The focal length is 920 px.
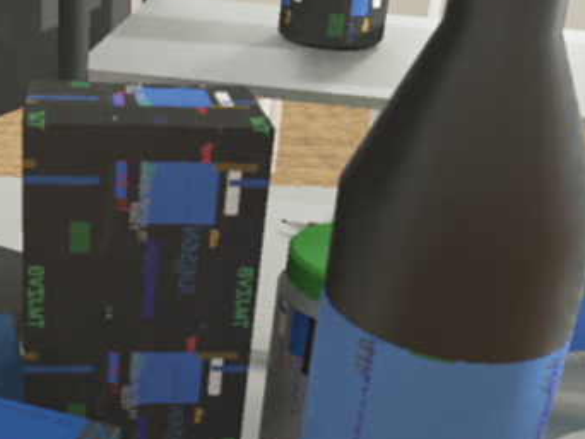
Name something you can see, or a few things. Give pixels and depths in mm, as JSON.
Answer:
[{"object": "bottle", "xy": [450, 289], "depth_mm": 258}]

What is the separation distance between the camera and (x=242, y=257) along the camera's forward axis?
359 millimetres

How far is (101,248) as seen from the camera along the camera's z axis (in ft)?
1.13

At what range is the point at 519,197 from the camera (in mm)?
253

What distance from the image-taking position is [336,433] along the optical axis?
292mm

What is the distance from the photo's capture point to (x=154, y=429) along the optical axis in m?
0.38

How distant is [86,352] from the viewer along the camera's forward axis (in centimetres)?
36.0
